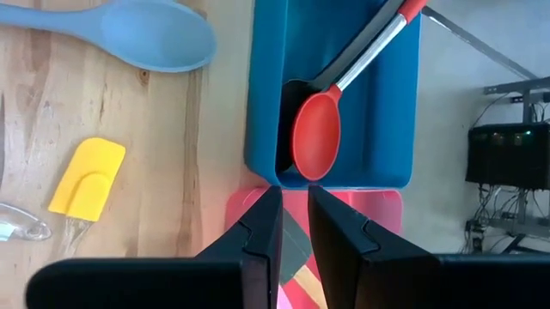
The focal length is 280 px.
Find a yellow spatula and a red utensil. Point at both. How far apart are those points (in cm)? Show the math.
Yellow spatula: at (81, 196), depth ≈ 19.8 cm
Red utensil: at (315, 128), depth ≈ 28.3 cm
Difference in the image plane ≈ 18.8 cm
Depth difference = 28.3 − 19.8 = 8.5 cm
Straight-line distance = √(difference in the image plane² + depth difference²) = √(18.8² + 8.5²) = 20.6 cm
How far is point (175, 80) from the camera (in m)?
0.239
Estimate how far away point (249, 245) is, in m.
0.062
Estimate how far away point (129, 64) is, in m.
0.220
